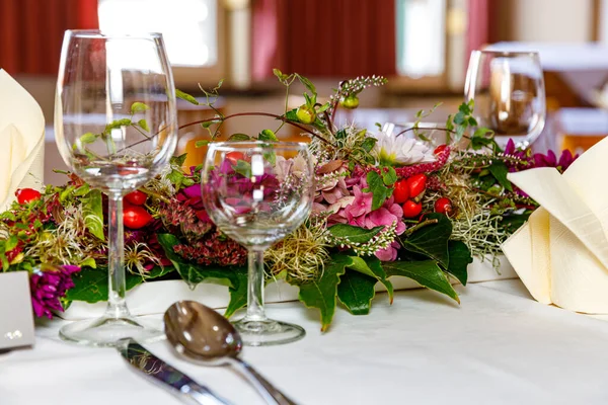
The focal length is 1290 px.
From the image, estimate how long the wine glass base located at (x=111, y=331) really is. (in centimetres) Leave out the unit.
6.7

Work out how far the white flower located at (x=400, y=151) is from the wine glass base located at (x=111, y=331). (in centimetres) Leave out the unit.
29.3

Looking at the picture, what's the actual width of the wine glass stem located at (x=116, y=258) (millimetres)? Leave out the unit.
11

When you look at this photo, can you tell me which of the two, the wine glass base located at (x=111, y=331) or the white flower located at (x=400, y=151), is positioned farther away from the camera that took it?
white flower

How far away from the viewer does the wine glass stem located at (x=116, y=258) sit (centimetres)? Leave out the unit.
83.7

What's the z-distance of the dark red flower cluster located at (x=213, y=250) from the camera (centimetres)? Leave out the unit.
88.6

